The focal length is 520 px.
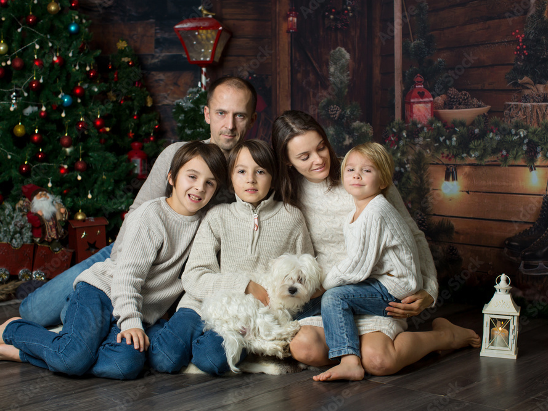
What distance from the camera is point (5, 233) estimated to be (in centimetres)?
344

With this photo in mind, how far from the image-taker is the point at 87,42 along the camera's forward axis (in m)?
4.15

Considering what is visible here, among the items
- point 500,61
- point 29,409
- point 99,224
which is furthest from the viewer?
point 99,224

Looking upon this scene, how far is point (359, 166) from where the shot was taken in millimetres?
2071

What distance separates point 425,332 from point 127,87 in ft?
9.83

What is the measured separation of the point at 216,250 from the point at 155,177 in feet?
1.92

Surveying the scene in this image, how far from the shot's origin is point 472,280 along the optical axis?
3385 mm

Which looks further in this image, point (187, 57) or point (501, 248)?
point (187, 57)

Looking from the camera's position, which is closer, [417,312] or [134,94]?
[417,312]

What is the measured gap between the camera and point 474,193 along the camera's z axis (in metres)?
3.37

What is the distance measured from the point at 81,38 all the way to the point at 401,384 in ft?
10.2

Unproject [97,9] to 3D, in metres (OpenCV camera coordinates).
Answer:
(-1.48, -1.64, 4.38)

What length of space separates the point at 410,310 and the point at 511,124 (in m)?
1.67

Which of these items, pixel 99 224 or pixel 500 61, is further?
pixel 99 224

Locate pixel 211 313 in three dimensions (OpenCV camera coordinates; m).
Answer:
(-0.24, 0.42, 2.01)

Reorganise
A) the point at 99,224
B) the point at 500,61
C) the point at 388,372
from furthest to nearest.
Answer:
the point at 99,224 → the point at 500,61 → the point at 388,372

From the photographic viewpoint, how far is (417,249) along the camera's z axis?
2160 mm

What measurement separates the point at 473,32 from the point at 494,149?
75 centimetres

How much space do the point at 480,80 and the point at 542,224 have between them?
0.96 metres

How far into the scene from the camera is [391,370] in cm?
200

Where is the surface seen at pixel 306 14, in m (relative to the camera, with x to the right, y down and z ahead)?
(0.25, -1.46, 4.00)

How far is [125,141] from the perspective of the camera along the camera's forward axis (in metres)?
4.13

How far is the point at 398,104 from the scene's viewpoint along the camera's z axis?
3643mm
